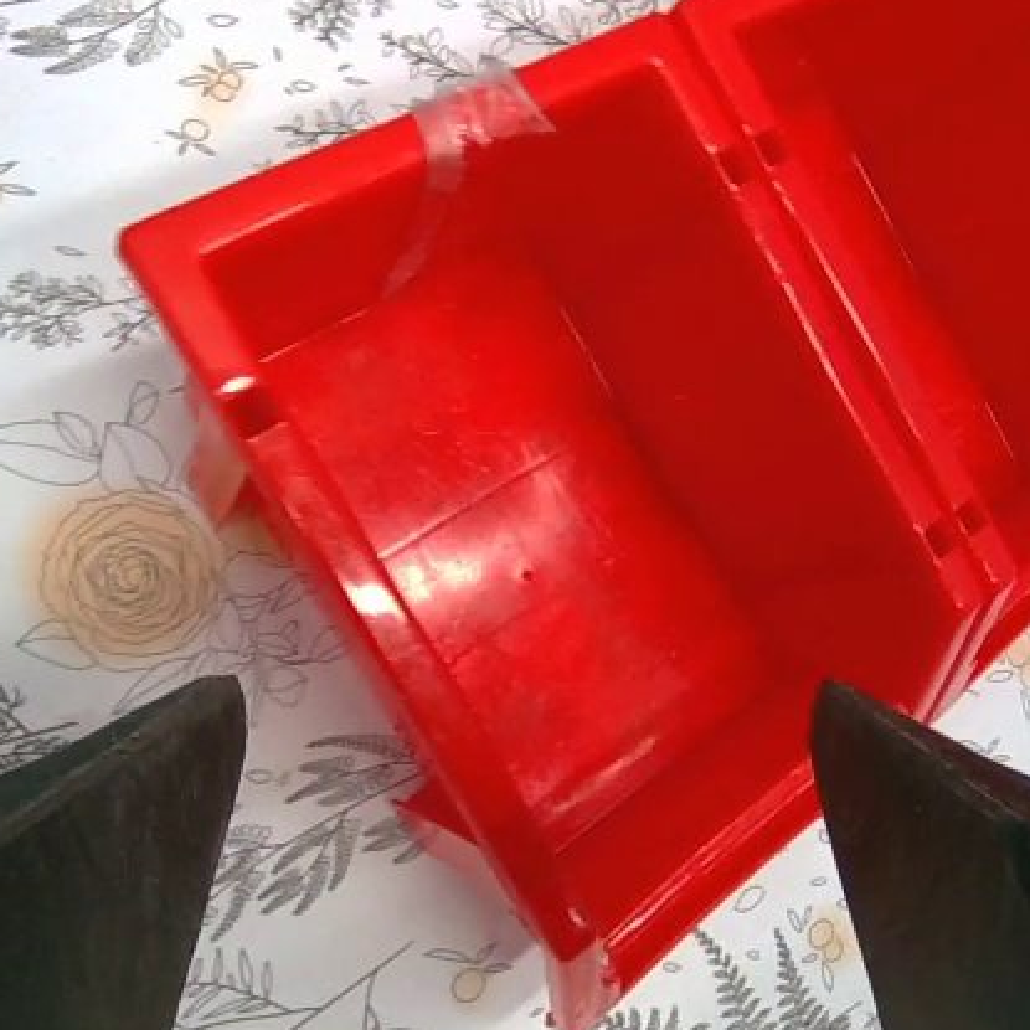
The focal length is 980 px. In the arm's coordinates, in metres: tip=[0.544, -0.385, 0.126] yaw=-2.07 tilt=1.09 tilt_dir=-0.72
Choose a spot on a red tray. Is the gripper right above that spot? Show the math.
Red tray: pixel (780, 371)
Going straight down, the gripper lands at: (485, 711)
Gap right in the image ≈ 0.068 m
Gap up in the image ≈ 0.075 m
Image right, in the arm's axes = (cos(yaw), sin(yaw)) = (cos(-2.07), sin(-2.07)) = (-0.479, -0.878)
Image up, in the arm's axes = (-sin(yaw), cos(yaw)) = (0.878, -0.479)
Move = gap right × image right + gap up × image up = 0.068 × (-0.479, -0.878) + 0.075 × (0.878, -0.479) = (0.033, -0.096) m
Target = tip + move = (0.544, -0.385) + (0.033, -0.096) = (0.577, -0.481) m
Length of the move = √(0.033² + (-0.096)²) = 0.102 m
Lined up (within 0.02 m)? 0.102 ≥ 0.02, so no
